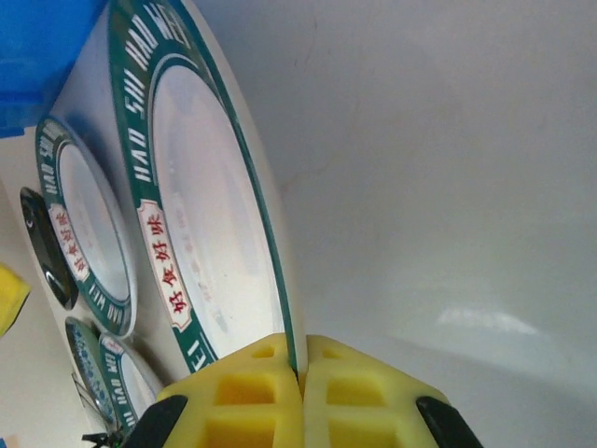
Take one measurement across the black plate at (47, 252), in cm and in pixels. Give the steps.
Actual size ≈ 14.5 cm
Opposite edges: (24, 187), (70, 308)
Size in the image = √((70 − 24)² + (308 − 187)²) = 129 px
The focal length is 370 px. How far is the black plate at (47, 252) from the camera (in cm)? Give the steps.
Distance = focal length × actual size ÷ size in the image = 370 × 14.5 ÷ 129 = 41.6 cm
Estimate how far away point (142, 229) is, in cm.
21.0
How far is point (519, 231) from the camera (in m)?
0.084
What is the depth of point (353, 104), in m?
0.105
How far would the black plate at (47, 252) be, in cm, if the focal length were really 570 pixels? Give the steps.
Distance = focal length × actual size ÷ size in the image = 570 × 14.5 ÷ 129 = 64.1 cm
